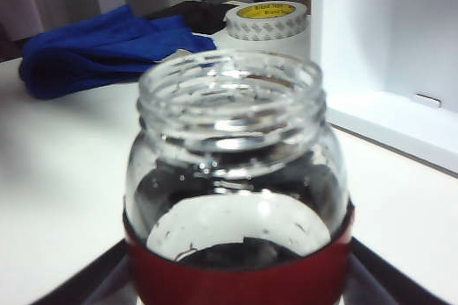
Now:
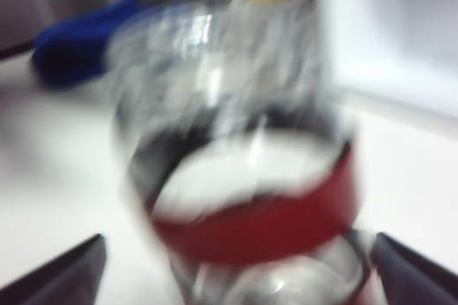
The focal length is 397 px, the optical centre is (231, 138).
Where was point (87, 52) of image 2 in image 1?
[79, 60]
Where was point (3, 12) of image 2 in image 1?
out of view
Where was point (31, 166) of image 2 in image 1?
[18, 176]
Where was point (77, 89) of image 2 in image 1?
[67, 98]
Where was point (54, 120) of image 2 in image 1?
[43, 129]
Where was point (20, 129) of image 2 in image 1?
[7, 136]
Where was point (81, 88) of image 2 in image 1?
[71, 96]
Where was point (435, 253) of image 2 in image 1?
hidden
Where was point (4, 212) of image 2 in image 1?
out of view
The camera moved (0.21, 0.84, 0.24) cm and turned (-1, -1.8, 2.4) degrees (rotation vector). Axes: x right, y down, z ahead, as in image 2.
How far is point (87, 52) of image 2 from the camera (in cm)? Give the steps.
Match in image 1: (79, 60)
Lens distortion: small
Corrected for the turn = (79, 60) rotated by (1, 1.8, -2.4) degrees = (89, 60)
Disparity in y = 60 - 52 = 8 px, too small to triangulate
Depth by eye ≈ 41.6 cm
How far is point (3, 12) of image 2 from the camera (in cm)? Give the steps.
Match in image 1: out of view, so can't triangulate
Depth by eye ≈ 298.7 cm
